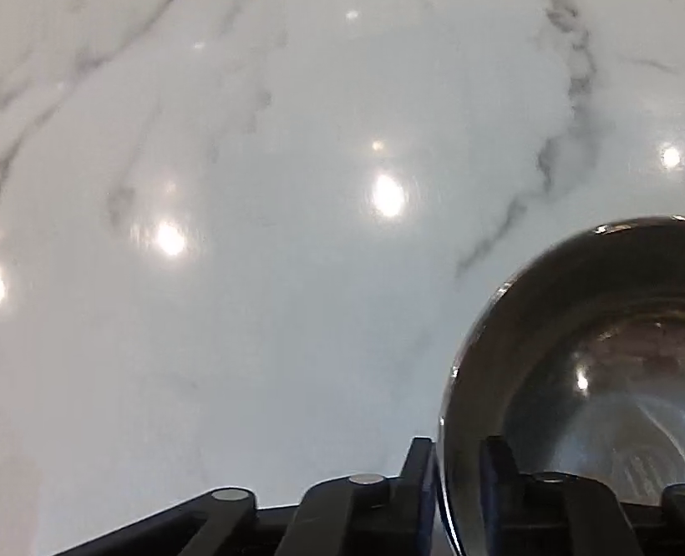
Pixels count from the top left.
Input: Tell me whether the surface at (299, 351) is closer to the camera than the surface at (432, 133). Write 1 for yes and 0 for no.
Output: 1
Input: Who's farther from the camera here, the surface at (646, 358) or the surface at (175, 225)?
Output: The surface at (175, 225).
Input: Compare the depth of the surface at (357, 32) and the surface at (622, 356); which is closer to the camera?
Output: The surface at (622, 356).
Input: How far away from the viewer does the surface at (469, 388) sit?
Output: 14.8 centimeters.
